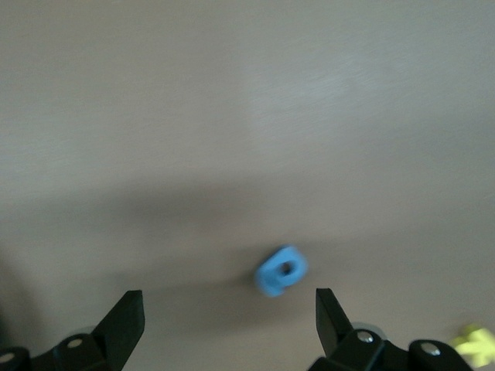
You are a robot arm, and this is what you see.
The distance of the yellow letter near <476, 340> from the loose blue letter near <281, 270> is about 15 cm.
